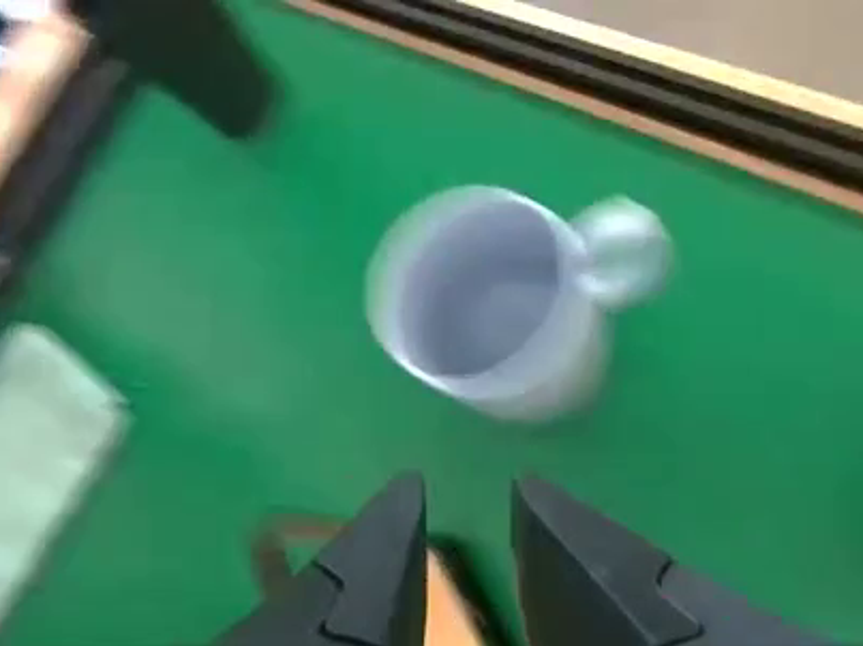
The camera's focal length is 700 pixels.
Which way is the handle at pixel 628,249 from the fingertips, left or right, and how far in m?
right: 0.102 m
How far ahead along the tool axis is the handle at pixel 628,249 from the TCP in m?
0.287 m
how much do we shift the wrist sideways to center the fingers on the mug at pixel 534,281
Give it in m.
right: 0.048 m
